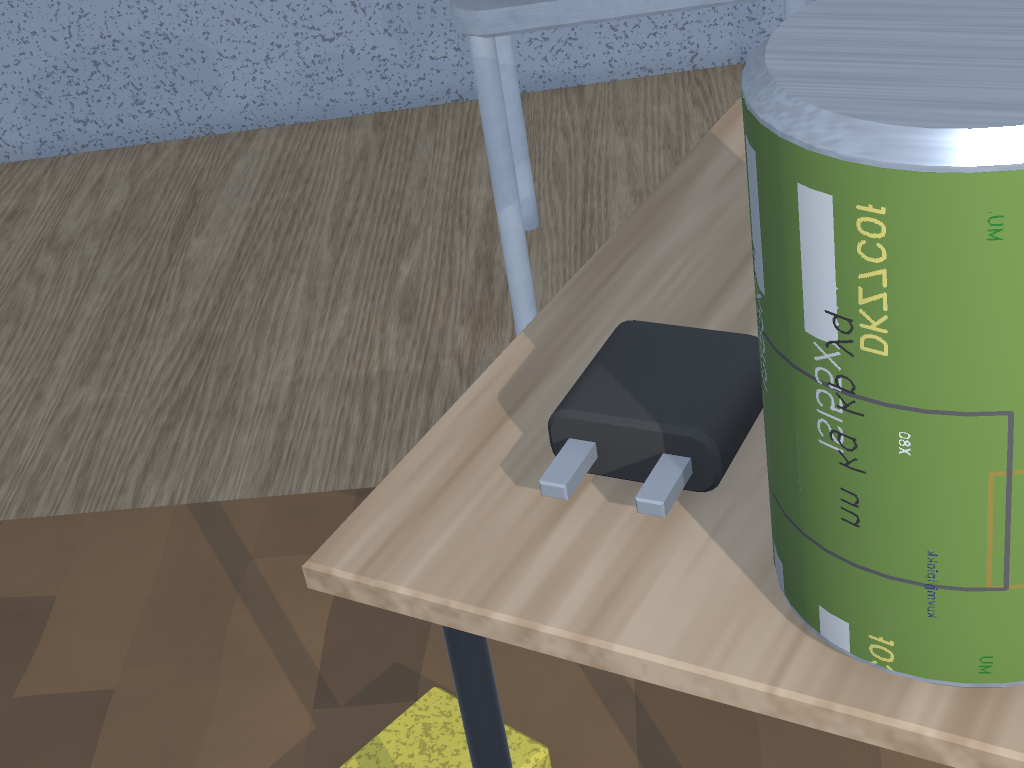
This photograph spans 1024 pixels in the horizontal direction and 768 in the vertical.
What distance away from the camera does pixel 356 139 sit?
261.3 cm

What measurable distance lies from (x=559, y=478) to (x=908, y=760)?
0.988 feet

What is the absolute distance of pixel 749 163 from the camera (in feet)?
0.893

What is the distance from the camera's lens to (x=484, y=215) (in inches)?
91.79

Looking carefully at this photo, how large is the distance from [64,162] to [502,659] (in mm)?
2212

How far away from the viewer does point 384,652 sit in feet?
2.233

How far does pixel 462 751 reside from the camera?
1.909 ft

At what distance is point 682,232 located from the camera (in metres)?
0.452

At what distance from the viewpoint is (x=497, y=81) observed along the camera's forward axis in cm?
175.5

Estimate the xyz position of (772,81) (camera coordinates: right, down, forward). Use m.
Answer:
(0.041, -0.048, 0.261)

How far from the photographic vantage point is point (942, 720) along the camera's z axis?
11.43 inches

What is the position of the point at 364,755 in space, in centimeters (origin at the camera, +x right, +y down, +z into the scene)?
(-5.3, 13.2, 58.7)

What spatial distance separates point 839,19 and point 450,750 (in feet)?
1.210

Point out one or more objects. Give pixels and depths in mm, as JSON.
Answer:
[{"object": "plug", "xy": [657, 412], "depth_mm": 352}]

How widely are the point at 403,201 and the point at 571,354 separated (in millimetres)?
2021

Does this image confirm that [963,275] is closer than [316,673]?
Yes

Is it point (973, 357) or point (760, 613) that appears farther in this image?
point (760, 613)

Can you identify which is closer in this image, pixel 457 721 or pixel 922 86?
pixel 922 86
